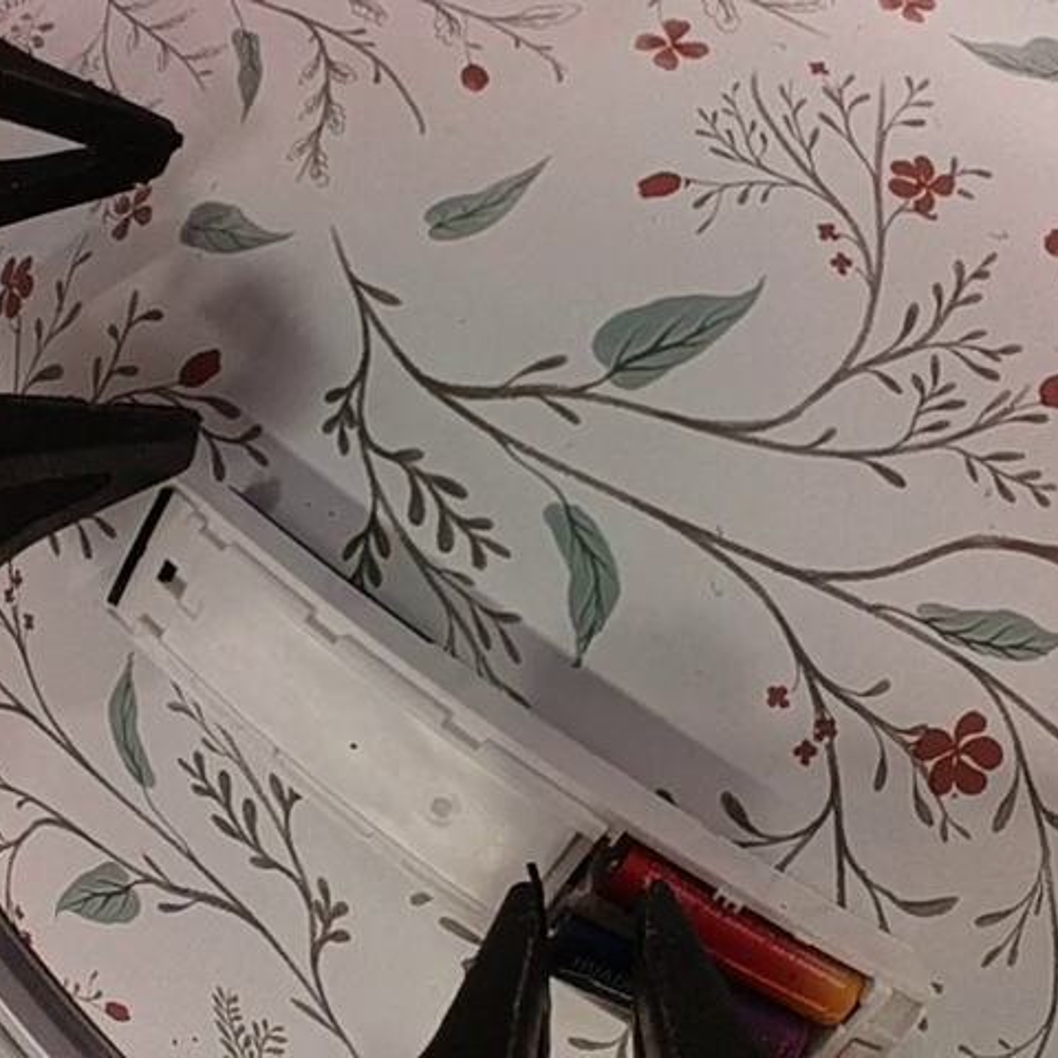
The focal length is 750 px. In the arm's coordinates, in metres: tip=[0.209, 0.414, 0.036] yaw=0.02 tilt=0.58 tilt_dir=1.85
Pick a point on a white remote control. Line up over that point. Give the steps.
White remote control: at (355, 706)
Spot straight below the gripper: (614, 849)
Offset right in the picture ~ -0.034 m
Offset up in the picture ~ 0.027 m
Picture right, in the arm's axes = (cos(yaw), sin(yaw)) = (cos(0.02), sin(0.02)) = (1.000, 0.020)
Picture up, in the arm's axes = (-sin(yaw), cos(yaw)) = (-0.020, 1.000)
Move = offset right * picture right + offset up * picture up = -0.034 * (1.000, 0.020) + 0.027 * (-0.020, 1.000) = (-0.035, 0.026) m
New position = tip + move = (0.209, 0.414) + (-0.035, 0.026) = (0.174, 0.440) m
Length of the move = sqrt((-0.035)**2 + 0.026**2) = 0.044 m
Lined up before the move (within 0.02 m)? 0.044 >= 0.02, so no
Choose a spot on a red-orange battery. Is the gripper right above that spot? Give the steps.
Red-orange battery: at (735, 931)
Spot straight below the gripper: (614, 849)
Offset right in the picture ~ 0.020 m
Offset up in the picture ~ -0.004 m
Picture right, in the arm's axes = (cos(yaw), sin(yaw)) = (cos(0.02), sin(0.02)) = (1.000, 0.020)
Picture up, in the arm's axes = (-sin(yaw), cos(yaw)) = (-0.020, 1.000)
Move = offset right * picture right + offset up * picture up = 0.020 * (1.000, 0.020) + (-0.004) * (-0.020, 1.000) = (0.020, -0.004) m
New position = tip + move = (0.209, 0.414) + (0.020, -0.004) = (0.229, 0.410) m
Length of the move = sqrt(0.020**2 + (-0.004)**2) = 0.02040 m
Lined up (within 0.02 m)? 0.02040 >= 0.02, so no
